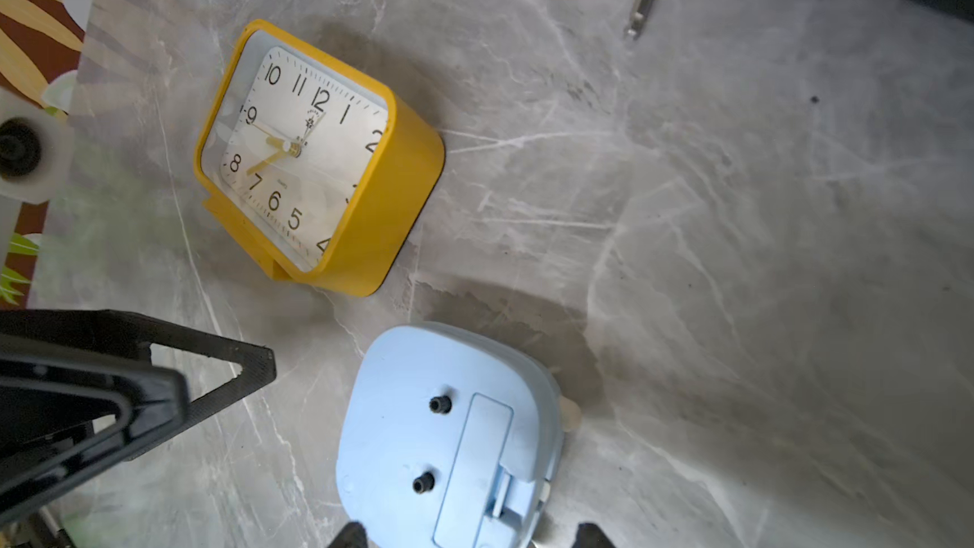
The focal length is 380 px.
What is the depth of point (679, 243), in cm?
15.2
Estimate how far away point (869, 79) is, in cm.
13.0
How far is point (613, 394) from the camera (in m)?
0.159
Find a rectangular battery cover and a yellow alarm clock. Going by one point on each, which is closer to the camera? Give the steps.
Rectangular battery cover: at (473, 470), depth ≈ 14.2 cm
Yellow alarm clock: at (310, 161), depth ≈ 21.0 cm
Comparison: 14.2 < 21.0
Answer: rectangular battery cover
